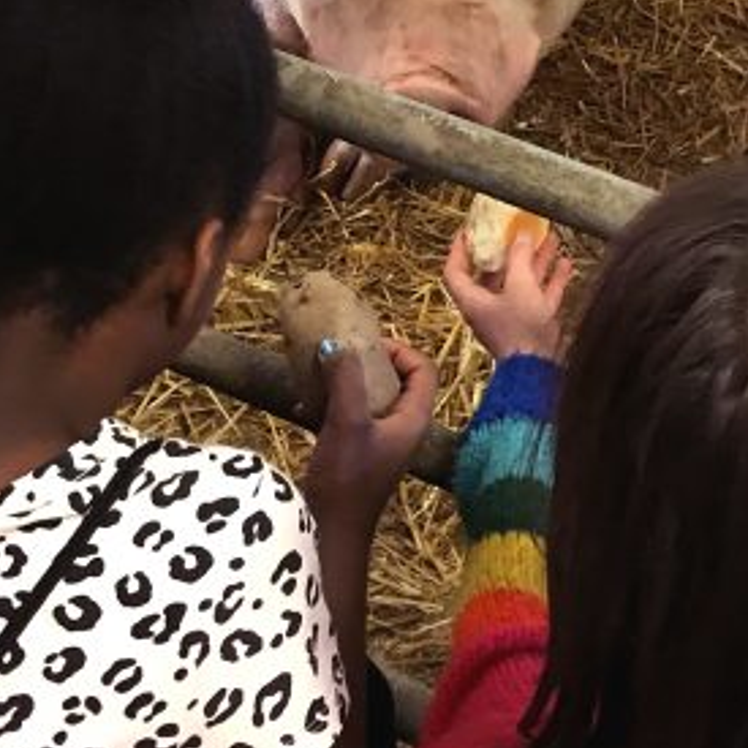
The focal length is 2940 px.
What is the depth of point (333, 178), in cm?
241.6
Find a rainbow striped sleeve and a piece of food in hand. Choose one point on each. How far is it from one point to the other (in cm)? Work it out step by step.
Rainbow striped sleeve: pixel (507, 499), depth: about 156.6 cm
Piece of food in hand: pixel (338, 325), depth: about 169.5 cm
Gap in the image plane: about 12.7 cm
Depth gap = 169.5 - 156.6 = 12.9 cm
Distance = sqrt(gap in the image plane^2 + depth gap^2) = sqrt(12.7^2 + 12.9^2) = 18.1 cm
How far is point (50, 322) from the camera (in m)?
1.314
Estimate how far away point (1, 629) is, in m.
1.308
